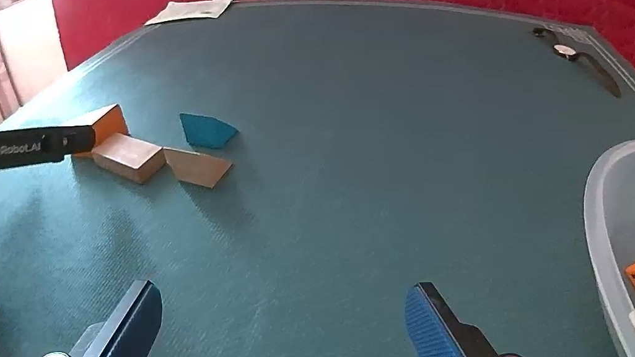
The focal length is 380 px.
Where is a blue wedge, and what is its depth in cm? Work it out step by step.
Position in the image: (205, 128)
Edge pixels: (183, 129), (234, 135)
Size in the image = sqrt((234 - 183)^2 + (135 - 129)^2) = 51 px
True size ≈ 3.7 cm
Distance = focal length * true size / size in the image = 380 * 3.7 / 51 = 27.6 cm
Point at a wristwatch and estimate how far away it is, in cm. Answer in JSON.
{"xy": [573, 57], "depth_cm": 33.5}
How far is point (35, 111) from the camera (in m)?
0.385
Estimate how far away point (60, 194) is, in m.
0.248
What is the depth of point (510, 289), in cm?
15.0
